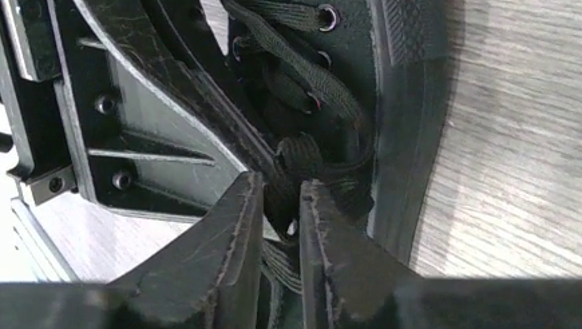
Q1. Let me check the distance from the point at (26, 229) to the point at (407, 23). Use centimetres. No need to be exact.
A1. 69

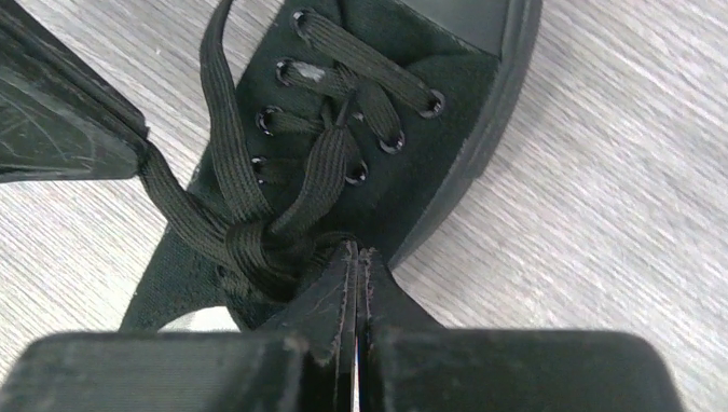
Q2. Let me check the distance from the point at (80, 122) to the point at (77, 229). Use centimetres. No need to be exact.
A2. 13

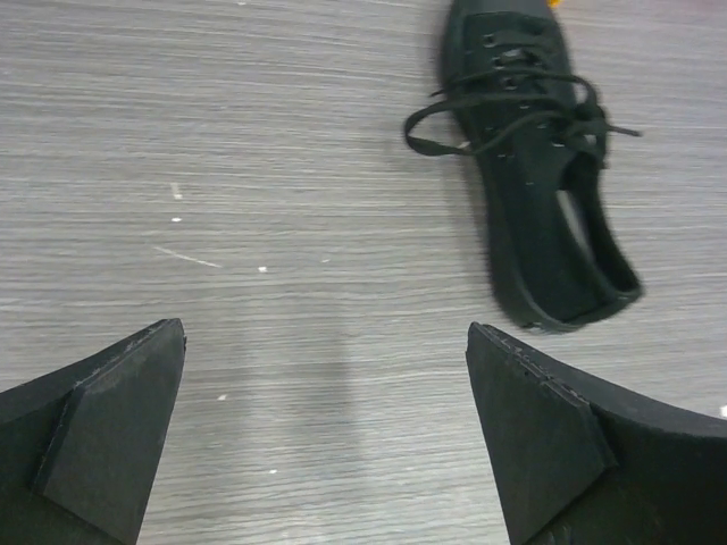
Q3. Let me check the distance from the point at (411, 139) to the point at (15, 403). Use centimetres. No need to be exact.
A3. 25

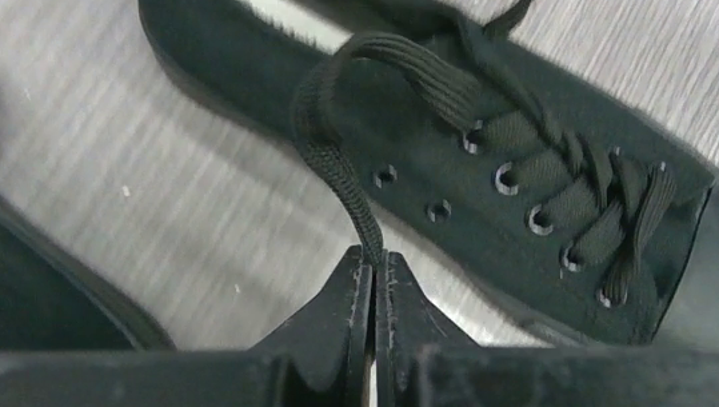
Q4. Let me check the distance from the point at (614, 160) to the point at (590, 262). Use centimetres. No need to be exact.
A4. 3

